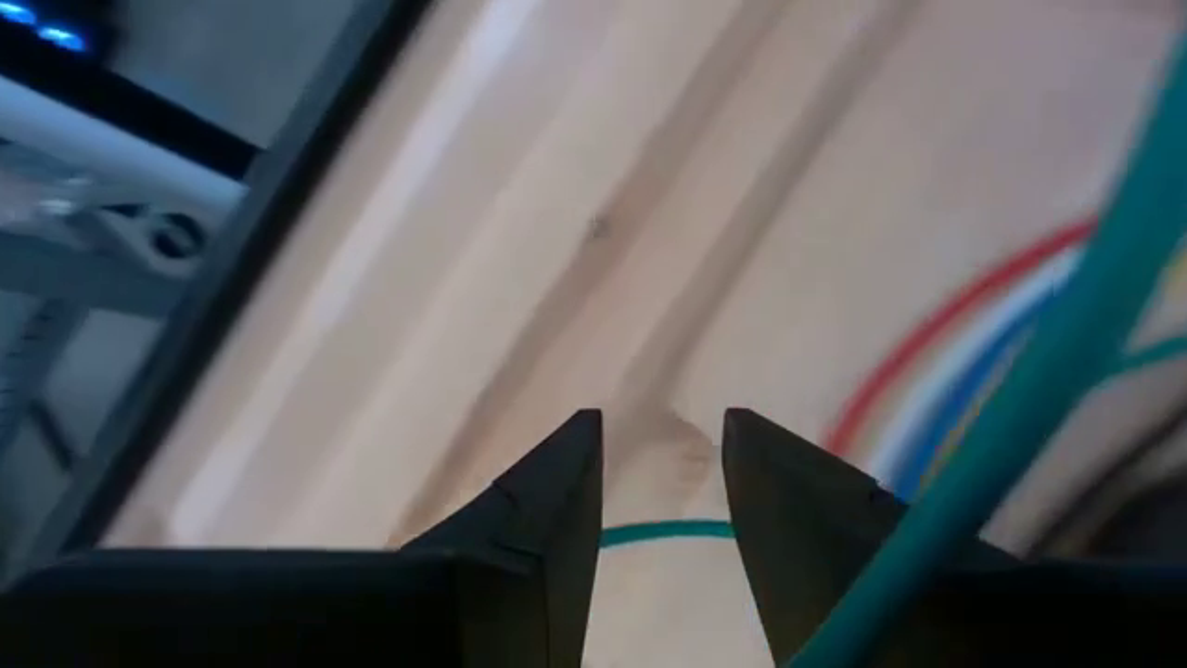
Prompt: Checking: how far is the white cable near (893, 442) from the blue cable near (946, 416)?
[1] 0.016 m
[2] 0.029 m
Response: 1

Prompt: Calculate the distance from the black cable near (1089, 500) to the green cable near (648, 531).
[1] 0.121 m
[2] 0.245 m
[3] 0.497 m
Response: 1

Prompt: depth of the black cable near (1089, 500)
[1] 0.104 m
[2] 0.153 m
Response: 2

